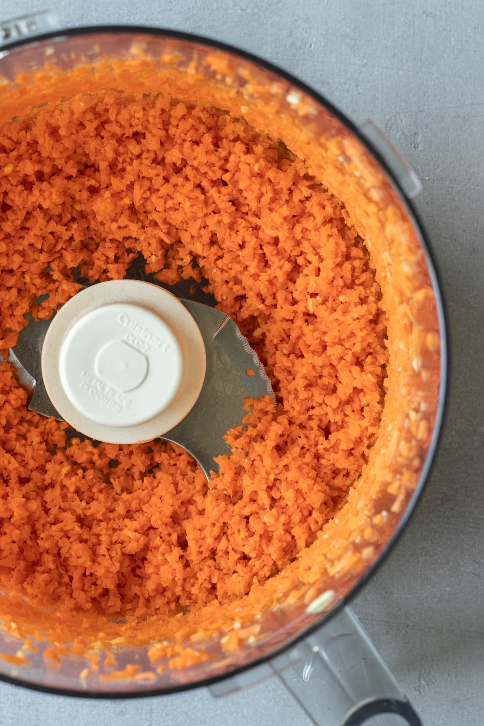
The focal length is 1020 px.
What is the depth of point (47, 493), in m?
0.405
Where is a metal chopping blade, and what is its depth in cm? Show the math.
Pixel: (210, 398)
Opposite edges: (8, 359), (274, 393)
Size in pixels = √((274 − 8)² + (393 − 359)²) = 268 px
Actual size ≈ 11.0 cm
Distance from the camera = focal length × actual size ÷ size in pixels = 1020 × 11.0 ÷ 268 = 41.9 cm
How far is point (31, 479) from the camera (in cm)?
40.9
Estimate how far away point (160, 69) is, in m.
0.381
